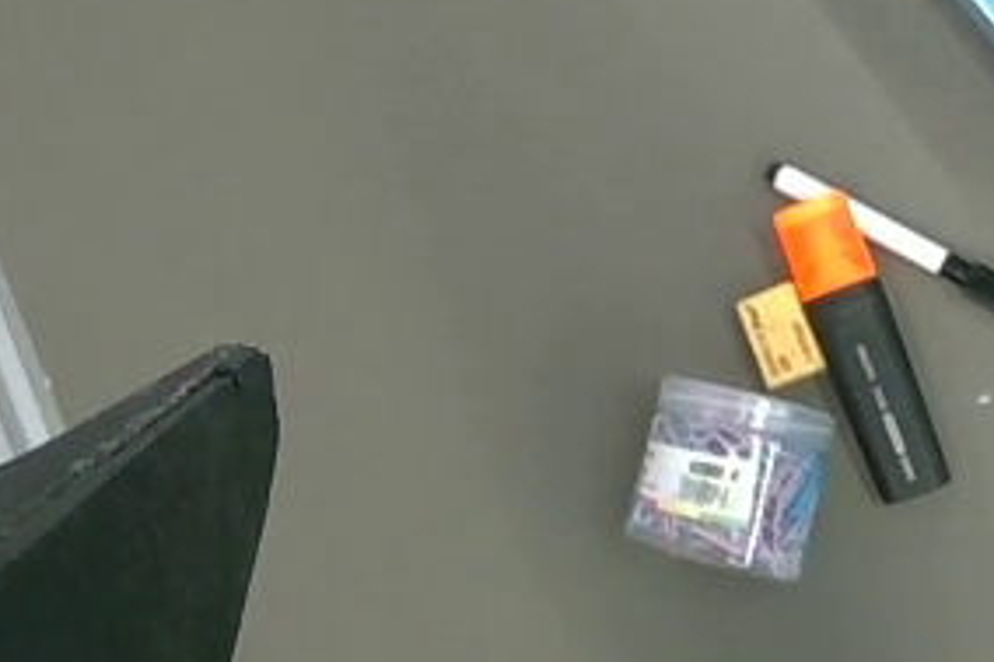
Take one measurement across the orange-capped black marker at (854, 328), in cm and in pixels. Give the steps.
Actual size ≈ 10.5 cm
Edges: (808, 200), (916, 496)
Apparent size = √((916 - 808)² + (496 - 200)²) = 315 px
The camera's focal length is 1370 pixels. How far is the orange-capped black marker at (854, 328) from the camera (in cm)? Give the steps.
Distance from the camera = focal length · actual size / apparent size = 1370 · 10.5 / 315 = 45.7 cm
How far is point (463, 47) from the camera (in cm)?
54.9
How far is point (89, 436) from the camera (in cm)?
11.5
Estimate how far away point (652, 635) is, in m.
0.47
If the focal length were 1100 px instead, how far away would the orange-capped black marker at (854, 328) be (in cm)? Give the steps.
Distance from the camera = focal length · actual size / apparent size = 1100 · 10.5 / 315 = 36.7 cm
